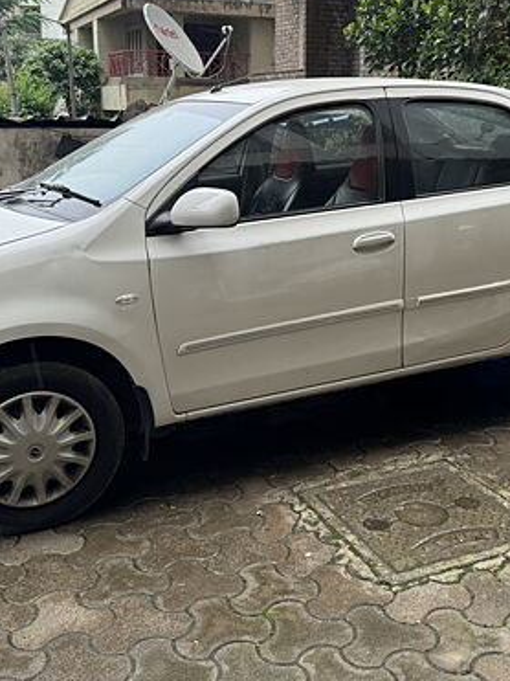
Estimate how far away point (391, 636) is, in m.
2.516
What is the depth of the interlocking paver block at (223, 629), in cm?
256.2
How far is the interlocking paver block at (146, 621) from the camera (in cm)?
258.6
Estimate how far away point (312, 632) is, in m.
2.543
